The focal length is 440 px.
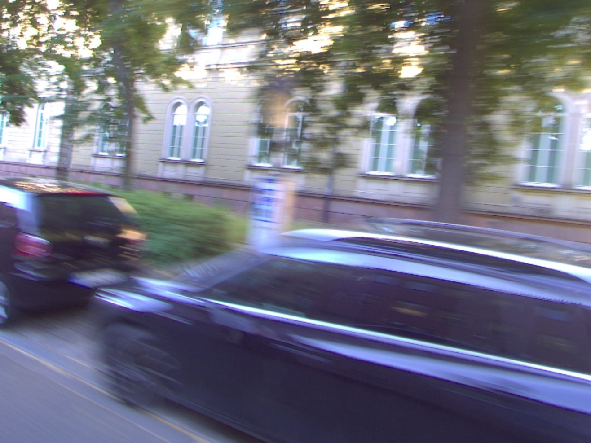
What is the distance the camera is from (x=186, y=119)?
25090 mm

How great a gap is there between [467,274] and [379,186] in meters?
17.3

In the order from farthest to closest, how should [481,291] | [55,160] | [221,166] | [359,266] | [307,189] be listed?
[55,160] → [221,166] → [307,189] → [359,266] → [481,291]

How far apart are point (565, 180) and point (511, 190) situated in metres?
1.76

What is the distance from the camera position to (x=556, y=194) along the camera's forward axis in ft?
51.9

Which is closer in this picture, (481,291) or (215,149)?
(481,291)

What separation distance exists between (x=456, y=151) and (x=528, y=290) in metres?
4.33

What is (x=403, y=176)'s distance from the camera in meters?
18.7

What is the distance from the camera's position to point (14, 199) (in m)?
4.57

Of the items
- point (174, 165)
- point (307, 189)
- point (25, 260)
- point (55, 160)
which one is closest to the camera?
point (25, 260)

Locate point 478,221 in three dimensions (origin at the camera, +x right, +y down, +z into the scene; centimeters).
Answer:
(711, 0, 1704)

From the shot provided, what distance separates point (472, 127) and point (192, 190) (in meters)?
20.2

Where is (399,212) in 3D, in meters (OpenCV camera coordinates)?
(4.39, -0.39, 18.67)

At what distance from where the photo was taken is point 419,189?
18370mm

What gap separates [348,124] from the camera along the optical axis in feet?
33.2

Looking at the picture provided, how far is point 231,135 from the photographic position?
2348 cm

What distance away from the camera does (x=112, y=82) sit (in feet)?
32.1

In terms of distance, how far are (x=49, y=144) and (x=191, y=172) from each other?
12825 mm

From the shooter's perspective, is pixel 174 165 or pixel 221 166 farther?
pixel 174 165

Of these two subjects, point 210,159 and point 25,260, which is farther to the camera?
point 210,159

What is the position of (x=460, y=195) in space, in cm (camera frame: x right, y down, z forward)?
(228, -34, 606)

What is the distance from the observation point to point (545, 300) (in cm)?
208

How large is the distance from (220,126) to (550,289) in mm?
23026
